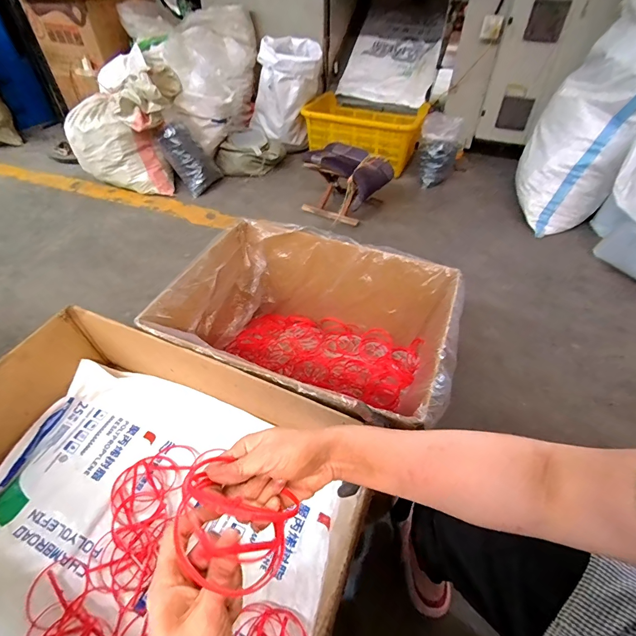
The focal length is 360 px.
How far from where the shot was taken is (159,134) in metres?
1.573

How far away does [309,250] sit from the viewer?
94.4 centimetres

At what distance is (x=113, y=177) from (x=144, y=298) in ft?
2.505

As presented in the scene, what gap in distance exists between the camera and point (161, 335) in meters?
0.686

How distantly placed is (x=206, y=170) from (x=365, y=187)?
750 mm

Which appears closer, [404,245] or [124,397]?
[124,397]

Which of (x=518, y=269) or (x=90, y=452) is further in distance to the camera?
(x=518, y=269)

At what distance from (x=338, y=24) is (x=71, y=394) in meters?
2.196

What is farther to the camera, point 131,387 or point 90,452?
point 131,387

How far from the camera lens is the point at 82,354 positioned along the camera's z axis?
764 mm

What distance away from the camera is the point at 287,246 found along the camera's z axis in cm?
95.3

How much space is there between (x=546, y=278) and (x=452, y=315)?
77.9 cm

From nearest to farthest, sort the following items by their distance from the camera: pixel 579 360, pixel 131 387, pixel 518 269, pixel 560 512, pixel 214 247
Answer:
pixel 560 512 < pixel 131 387 < pixel 214 247 < pixel 579 360 < pixel 518 269

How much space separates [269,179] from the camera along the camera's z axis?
5.855 ft

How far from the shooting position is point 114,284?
4.140 feet

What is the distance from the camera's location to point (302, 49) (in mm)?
1819

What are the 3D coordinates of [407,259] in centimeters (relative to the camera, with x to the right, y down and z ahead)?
(21.2, -13.9, 86.2)

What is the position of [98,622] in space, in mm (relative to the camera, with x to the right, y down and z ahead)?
(-324, 449, 536)

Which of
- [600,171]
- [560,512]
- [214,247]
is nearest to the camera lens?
[560,512]

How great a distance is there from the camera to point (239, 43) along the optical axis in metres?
1.890

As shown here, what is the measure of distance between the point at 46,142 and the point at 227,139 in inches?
40.96

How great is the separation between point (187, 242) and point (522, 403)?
49.78 inches

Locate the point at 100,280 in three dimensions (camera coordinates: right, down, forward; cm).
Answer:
(-76.7, -13.2, 128.1)
